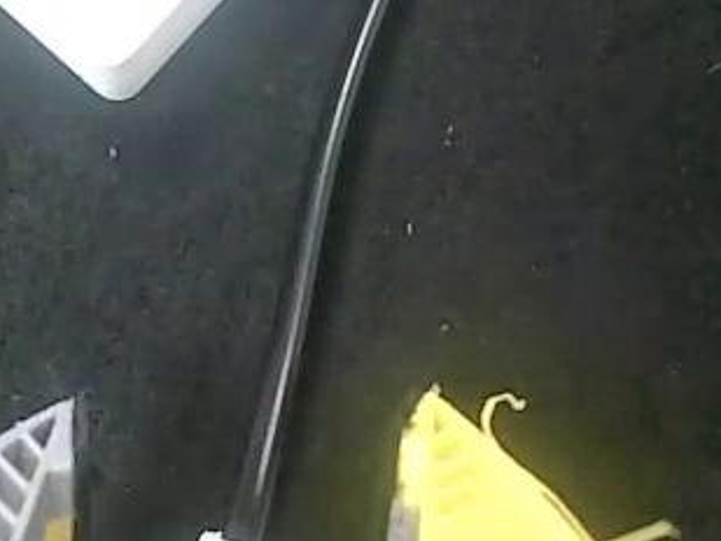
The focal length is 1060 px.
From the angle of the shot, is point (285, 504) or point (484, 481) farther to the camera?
point (285, 504)

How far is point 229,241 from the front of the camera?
0.141 metres

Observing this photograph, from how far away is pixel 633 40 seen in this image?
15.3cm

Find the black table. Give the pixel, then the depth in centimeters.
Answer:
(684, 87), 15.3 centimeters

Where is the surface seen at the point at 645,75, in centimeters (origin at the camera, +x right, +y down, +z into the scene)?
(3.8, -2.6, 15.3)

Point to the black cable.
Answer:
[332,138]

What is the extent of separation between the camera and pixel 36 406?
13.4 cm

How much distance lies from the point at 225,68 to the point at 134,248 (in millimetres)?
27

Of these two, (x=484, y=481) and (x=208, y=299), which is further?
(x=208, y=299)

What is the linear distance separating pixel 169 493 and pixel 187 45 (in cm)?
6.0

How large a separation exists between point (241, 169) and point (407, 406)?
39 millimetres

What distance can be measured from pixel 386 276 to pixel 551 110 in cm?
3.2

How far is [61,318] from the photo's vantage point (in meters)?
0.136

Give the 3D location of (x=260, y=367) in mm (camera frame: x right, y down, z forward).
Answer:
(-13, 13, 140)

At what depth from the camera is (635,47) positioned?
0.501ft

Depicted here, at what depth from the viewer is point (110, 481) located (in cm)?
13.5

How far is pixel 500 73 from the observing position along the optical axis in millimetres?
149

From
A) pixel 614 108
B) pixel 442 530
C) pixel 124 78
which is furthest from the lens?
pixel 614 108

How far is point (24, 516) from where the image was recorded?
0.099 metres
